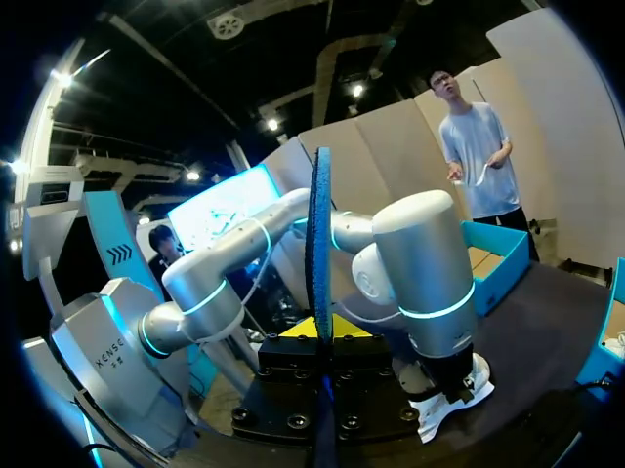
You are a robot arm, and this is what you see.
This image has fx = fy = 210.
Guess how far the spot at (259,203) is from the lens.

Approximately 1.85 metres.

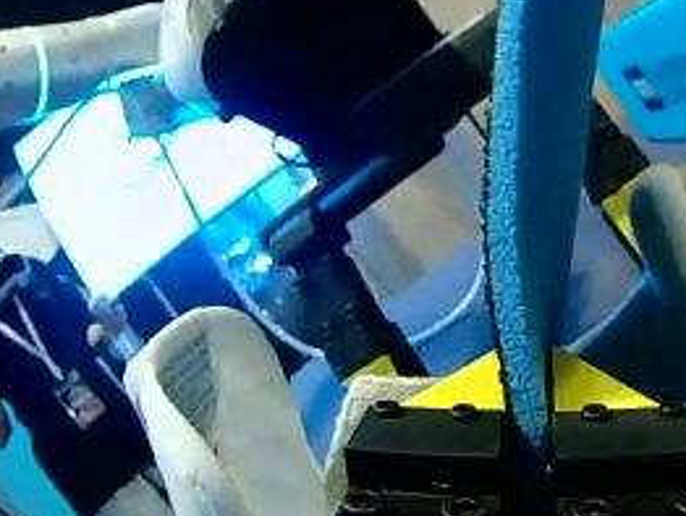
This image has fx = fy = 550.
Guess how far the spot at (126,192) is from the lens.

Approximately 1.82 metres.

